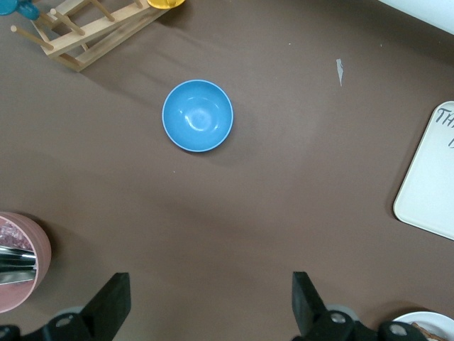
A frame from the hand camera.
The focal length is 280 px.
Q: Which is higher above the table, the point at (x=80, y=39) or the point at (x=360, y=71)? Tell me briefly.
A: The point at (x=80, y=39) is higher.
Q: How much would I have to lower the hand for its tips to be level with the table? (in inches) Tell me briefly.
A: The tips are 16.5 in up.
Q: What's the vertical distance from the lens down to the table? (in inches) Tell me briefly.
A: The camera is at 22.7 in.
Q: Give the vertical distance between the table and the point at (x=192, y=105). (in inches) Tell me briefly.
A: It's 0.8 in up.
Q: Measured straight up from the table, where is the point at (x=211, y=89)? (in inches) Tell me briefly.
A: Its height is 1.5 in.
